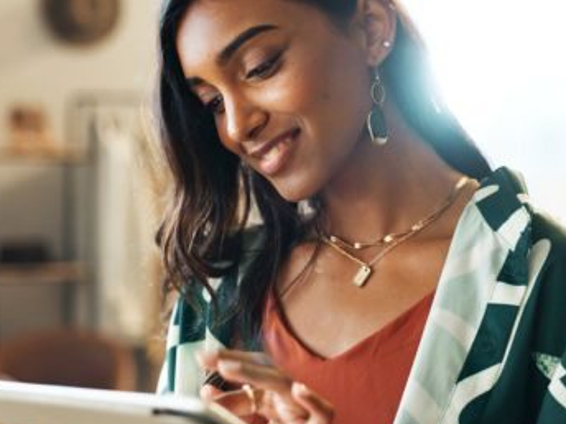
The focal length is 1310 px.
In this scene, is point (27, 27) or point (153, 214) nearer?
point (153, 214)

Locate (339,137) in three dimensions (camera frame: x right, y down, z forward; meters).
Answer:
(0.06, -0.08, 1.41)

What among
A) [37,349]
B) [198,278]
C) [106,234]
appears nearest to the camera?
[198,278]

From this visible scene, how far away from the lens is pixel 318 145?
1389 mm

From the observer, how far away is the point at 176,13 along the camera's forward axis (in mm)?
1440

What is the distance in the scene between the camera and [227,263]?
1592 millimetres

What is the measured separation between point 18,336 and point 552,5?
11.4ft

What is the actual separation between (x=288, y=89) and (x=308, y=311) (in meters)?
0.28

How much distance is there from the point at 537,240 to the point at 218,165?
43 centimetres

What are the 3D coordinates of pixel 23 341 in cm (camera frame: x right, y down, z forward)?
(-96, 48, 496)

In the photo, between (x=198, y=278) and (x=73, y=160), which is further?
(x=73, y=160)

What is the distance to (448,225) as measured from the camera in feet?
4.86

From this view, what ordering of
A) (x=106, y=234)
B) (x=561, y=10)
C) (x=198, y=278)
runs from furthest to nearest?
(x=561, y=10), (x=106, y=234), (x=198, y=278)

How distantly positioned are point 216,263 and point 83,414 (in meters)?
0.52

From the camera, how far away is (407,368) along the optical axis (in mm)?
1382

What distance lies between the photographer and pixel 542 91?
7501mm

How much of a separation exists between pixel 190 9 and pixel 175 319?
1.29 ft

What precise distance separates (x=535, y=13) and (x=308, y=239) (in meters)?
6.09

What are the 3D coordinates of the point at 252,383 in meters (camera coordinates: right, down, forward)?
(-0.03, 0.14, 1.11)

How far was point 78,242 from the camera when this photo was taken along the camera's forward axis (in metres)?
6.45

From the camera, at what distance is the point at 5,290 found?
634 centimetres

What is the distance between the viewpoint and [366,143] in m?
1.49

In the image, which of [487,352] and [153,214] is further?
[153,214]
